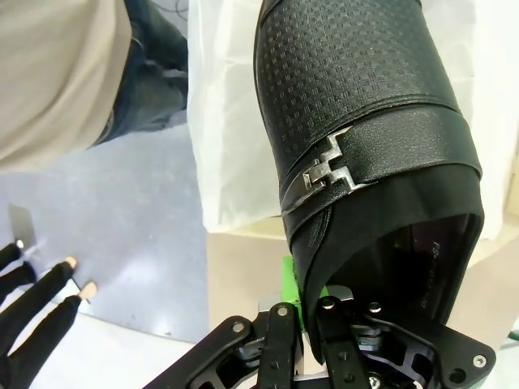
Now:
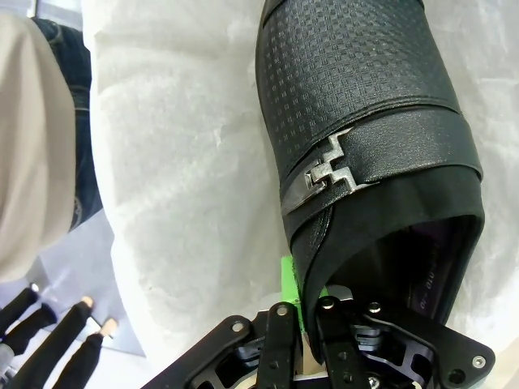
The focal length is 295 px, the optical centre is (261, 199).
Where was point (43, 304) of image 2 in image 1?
[25, 262]
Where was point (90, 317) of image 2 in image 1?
[71, 279]
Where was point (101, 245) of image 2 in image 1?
[95, 206]
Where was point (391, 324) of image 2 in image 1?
on the gripper
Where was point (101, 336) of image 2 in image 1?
[79, 299]
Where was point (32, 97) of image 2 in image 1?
[112, 20]
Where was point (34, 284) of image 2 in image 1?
[20, 240]
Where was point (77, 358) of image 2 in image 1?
[53, 316]
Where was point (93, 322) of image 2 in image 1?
[73, 285]
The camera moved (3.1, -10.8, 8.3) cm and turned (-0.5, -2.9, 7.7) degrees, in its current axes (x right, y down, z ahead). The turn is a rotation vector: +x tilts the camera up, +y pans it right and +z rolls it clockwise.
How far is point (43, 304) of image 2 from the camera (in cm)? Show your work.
Same point in image 1: (25, 262)
Lens distortion: too large to triangulate
Depth by eye ≈ 174.7 cm
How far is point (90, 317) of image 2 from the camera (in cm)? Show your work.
Same point in image 1: (71, 279)
Lens distortion: too large to triangulate
Depth by eye ≈ 164.7 cm
